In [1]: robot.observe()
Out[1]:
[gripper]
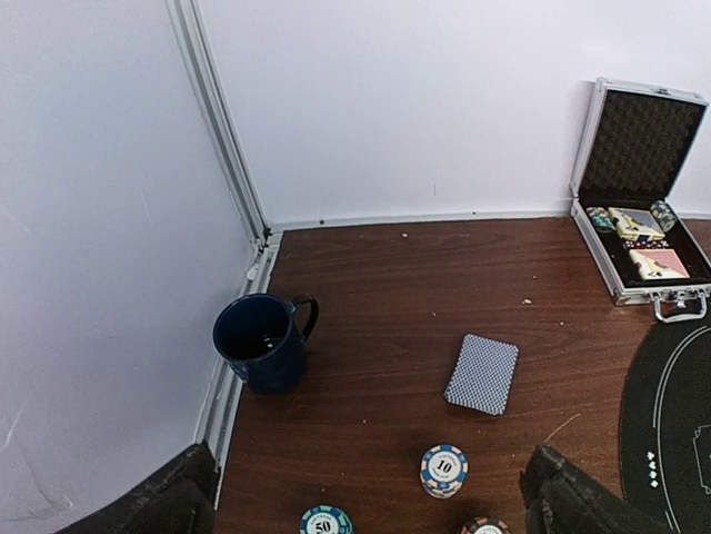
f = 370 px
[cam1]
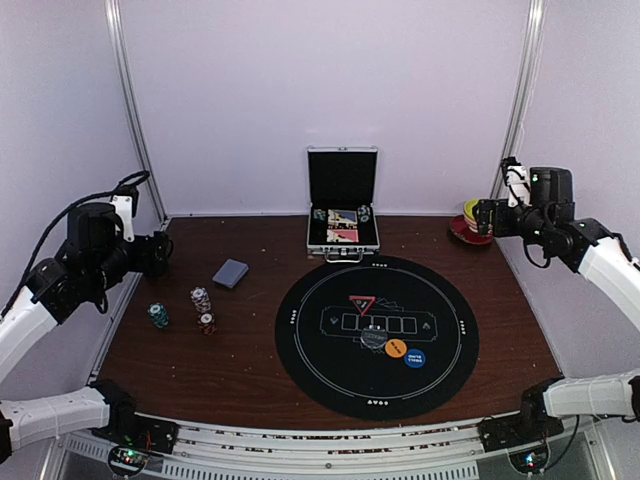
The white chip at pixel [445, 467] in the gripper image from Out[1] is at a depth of 288 mm.
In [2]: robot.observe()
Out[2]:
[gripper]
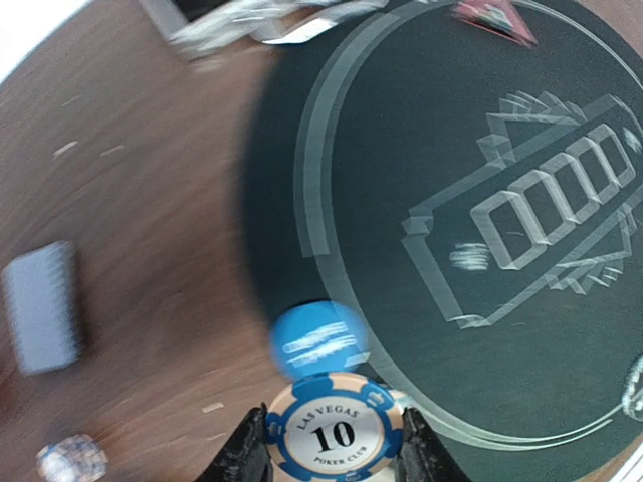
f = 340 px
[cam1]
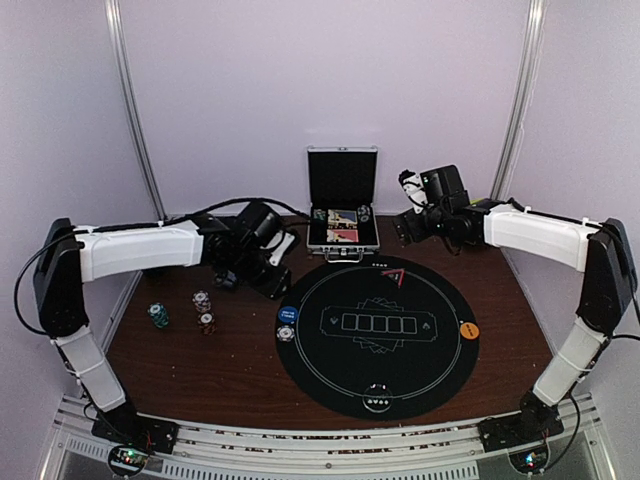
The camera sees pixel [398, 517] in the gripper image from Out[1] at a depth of 305 mm.
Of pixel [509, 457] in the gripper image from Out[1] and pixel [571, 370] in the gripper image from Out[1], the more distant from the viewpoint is pixel [571, 370] in the gripper image from Out[1].
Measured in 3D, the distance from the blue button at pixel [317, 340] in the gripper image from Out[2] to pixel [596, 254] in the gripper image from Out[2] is 217 mm.
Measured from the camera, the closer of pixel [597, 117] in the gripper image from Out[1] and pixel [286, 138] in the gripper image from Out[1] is pixel [597, 117] in the gripper image from Out[1].
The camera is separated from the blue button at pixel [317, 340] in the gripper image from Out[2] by 194 mm.
